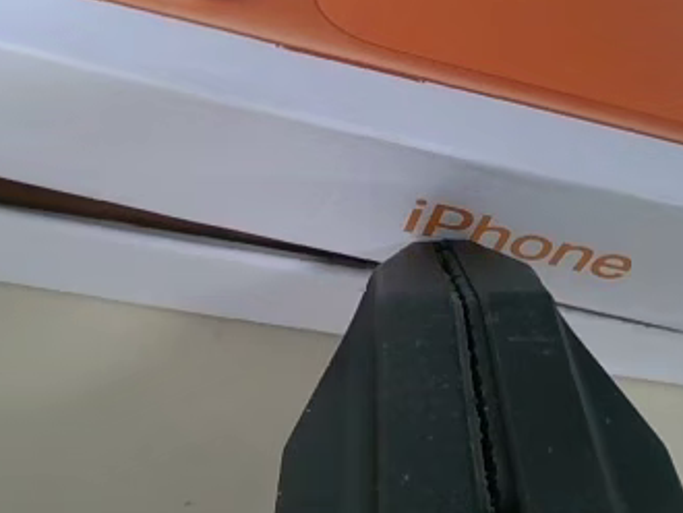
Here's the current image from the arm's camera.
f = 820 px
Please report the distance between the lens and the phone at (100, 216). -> 11 cm
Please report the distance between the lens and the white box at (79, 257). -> 11 cm
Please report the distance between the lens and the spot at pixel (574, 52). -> 10 cm
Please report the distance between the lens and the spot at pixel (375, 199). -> 9 cm
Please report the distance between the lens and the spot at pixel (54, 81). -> 9 cm
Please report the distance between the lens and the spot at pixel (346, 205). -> 10 cm
